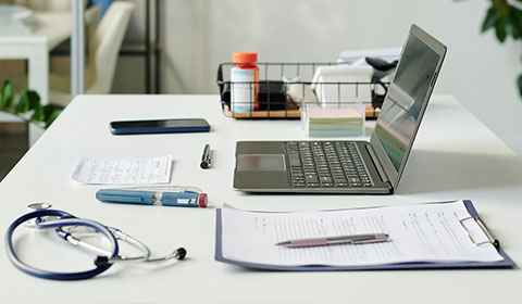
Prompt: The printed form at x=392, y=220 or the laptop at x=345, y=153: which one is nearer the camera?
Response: the printed form

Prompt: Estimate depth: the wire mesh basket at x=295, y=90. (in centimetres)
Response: ~175.9 cm

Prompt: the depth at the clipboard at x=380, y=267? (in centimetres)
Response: ~109.9 cm

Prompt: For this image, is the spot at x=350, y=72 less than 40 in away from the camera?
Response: nope

